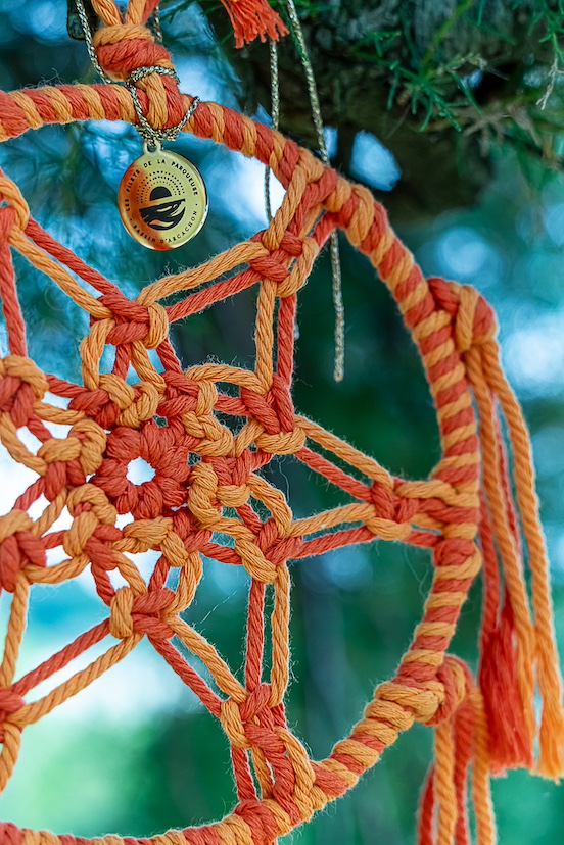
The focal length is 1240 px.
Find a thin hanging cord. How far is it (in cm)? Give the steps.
Location: (275, 115)
Edge pixels: (269, 221), (275, 42)
Apparent size = sqrt((275 - 269)^2 + (221 - 42)^2) = 179 px
Real size ≈ 4.3 cm
Distance from the camera = focal length * real size / apparent size = 1240 * 4.3 / 179 = 29.8 cm
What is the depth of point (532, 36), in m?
0.325
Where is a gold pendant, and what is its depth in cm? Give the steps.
Location: (161, 199)
Edge pixels: (154, 142), (169, 248)
Apparent size = sqrt((169 - 154)^2 + (248 - 142)^2) = 107 px
Real size ≈ 2.3 cm
Distance from the camera = focal length * real size / apparent size = 1240 * 2.3 / 107 = 26.7 cm
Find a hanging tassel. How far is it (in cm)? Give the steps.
Location: (501, 667)
Edge pixels: (482, 502), (511, 767)
Apparent size = sqrt((511 - 482)^2 + (767 - 502)^2) = 267 px
Real size ≈ 6.5 cm
Distance from the camera = focal length * real size / apparent size = 1240 * 6.5 / 267 = 30.2 cm
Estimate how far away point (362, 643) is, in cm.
39.6
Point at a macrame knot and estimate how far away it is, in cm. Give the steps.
Location: (136, 57)
Edge pixels: (109, 26), (179, 122)
Apparent size = sqrt((179 - 109)^2 + (122 - 26)^2) = 119 px
Real size ≈ 2.6 cm
Distance from the camera = focal length * real size / apparent size = 1240 * 2.6 / 119 = 27.1 cm
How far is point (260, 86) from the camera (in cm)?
33.1
